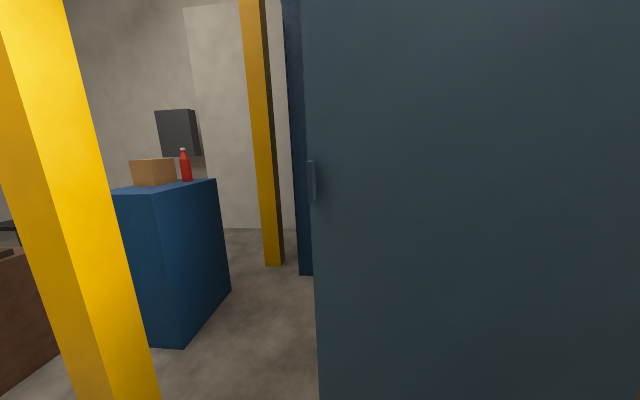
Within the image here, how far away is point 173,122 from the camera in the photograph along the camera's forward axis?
11.355 feet

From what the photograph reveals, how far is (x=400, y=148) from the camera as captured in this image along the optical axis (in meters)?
0.281

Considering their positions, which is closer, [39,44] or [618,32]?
[618,32]

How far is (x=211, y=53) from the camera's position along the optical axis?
3229mm

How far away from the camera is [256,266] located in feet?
8.338

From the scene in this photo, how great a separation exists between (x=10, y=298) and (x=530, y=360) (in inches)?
90.26

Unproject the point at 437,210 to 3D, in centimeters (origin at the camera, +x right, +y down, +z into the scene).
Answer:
(15.1, 1.3, 29.3)

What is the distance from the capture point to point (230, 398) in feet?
3.931

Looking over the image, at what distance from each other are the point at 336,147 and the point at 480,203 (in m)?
0.193

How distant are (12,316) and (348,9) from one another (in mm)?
2244

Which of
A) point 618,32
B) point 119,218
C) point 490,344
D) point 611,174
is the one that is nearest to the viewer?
point 618,32

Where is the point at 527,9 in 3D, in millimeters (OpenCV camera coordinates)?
(214, -196, 235)

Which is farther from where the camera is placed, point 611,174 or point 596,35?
point 611,174

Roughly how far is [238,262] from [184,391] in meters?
1.456

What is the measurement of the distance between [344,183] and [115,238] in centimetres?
108.0

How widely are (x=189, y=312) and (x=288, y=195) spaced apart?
2.221 metres

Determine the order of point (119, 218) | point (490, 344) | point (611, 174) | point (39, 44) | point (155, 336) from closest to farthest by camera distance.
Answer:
point (611, 174) → point (490, 344) → point (39, 44) → point (119, 218) → point (155, 336)

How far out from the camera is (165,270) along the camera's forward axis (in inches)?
54.01

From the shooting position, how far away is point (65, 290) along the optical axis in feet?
2.666

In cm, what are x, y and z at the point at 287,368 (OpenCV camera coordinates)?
(-19.2, 99.6, 134.9)

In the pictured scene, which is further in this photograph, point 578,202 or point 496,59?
point 578,202

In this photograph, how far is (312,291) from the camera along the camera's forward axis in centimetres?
206.2

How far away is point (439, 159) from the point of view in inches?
10.96
